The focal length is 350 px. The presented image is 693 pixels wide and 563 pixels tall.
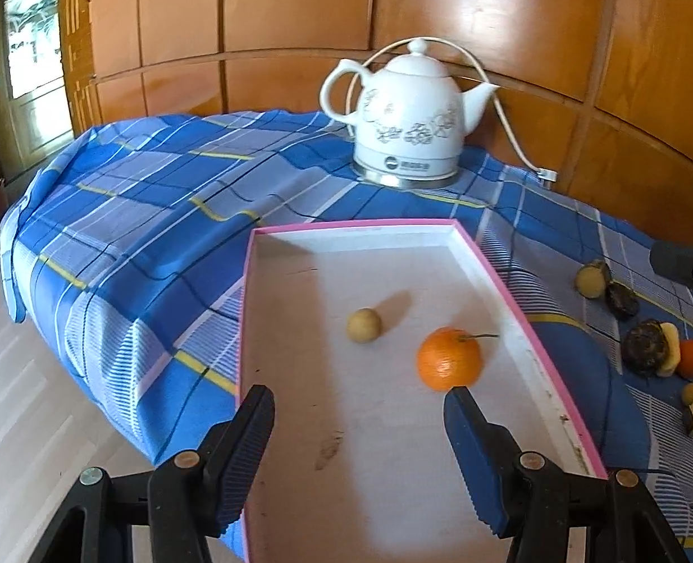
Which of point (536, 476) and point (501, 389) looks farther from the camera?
point (501, 389)

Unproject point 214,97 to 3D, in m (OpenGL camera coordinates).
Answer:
(-0.336, 0.470, -0.741)

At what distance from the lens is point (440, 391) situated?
19.4 cm

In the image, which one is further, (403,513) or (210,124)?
(210,124)

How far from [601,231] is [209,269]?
513mm

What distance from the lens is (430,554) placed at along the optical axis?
130mm

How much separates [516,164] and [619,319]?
35.6 cm

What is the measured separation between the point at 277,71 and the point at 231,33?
6.59 inches

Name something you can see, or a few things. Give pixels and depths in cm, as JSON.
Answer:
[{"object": "shallow pink-rimmed tray", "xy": [416, 461], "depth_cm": 17.2}, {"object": "blue plaid cloth", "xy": [147, 201], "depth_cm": 40.9}, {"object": "orange", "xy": [449, 360], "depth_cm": 18.9}, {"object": "small tan fruit", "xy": [364, 325], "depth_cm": 22.4}]

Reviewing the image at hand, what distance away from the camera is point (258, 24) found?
575 mm

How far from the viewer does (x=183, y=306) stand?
247 mm

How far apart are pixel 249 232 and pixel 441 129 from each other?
259mm

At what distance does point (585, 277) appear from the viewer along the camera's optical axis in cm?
28.7

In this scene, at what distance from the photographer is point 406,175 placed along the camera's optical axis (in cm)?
42.5

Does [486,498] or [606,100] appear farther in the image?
[606,100]

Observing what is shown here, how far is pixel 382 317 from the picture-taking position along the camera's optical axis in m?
0.255

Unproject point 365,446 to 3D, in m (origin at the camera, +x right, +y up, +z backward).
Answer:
(0.010, -0.093, -0.179)

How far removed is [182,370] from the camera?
0.215 meters
